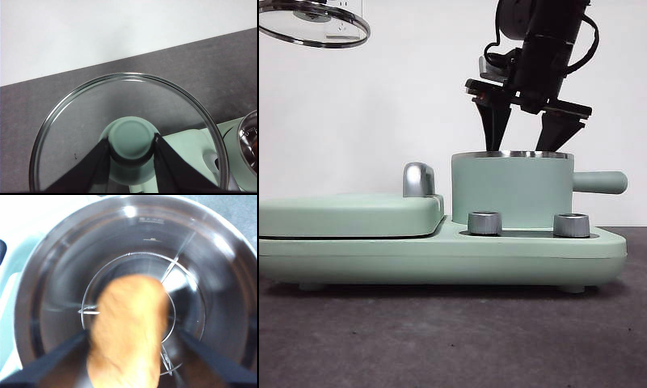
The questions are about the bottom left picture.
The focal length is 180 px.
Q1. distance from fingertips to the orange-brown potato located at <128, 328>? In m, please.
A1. 0.019

